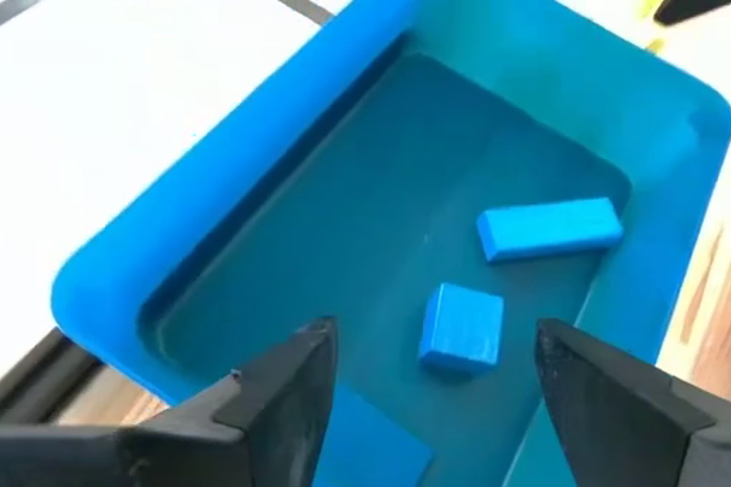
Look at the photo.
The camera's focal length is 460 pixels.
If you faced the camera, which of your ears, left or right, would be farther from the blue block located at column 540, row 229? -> right
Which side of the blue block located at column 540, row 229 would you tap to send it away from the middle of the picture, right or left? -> left
